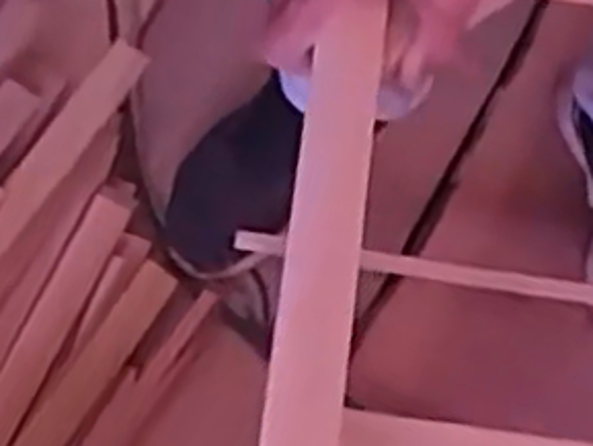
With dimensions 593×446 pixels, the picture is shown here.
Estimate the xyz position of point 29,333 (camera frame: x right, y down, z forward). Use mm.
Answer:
(-203, 85, 932)

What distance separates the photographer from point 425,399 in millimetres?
942

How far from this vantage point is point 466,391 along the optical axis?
957 millimetres

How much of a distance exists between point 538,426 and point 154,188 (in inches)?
14.41

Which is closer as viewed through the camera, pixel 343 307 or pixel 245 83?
pixel 343 307

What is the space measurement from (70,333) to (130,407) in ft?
0.241

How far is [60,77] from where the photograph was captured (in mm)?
1000

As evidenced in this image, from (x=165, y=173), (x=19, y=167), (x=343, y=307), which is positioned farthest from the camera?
(x=165, y=173)

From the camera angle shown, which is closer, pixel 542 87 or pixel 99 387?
pixel 99 387

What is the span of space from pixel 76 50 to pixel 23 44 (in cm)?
5.8

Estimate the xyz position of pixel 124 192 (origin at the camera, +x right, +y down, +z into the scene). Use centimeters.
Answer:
(-14.2, -2.5, 100.7)

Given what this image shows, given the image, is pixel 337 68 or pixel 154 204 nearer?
pixel 337 68

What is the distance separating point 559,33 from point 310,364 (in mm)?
683

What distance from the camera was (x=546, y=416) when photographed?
979mm

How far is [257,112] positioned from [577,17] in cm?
33.4

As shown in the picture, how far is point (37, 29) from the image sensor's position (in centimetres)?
100.3

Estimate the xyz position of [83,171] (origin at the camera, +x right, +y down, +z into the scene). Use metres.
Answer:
(-0.166, -0.040, 0.953)

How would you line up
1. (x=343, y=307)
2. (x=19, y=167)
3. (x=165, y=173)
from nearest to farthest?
(x=343, y=307) < (x=19, y=167) < (x=165, y=173)

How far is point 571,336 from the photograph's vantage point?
101.7 centimetres

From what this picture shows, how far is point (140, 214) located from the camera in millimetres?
996

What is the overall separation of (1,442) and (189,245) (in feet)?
0.674

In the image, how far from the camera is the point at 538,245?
3.657ft

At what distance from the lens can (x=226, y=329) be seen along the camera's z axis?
0.976 m
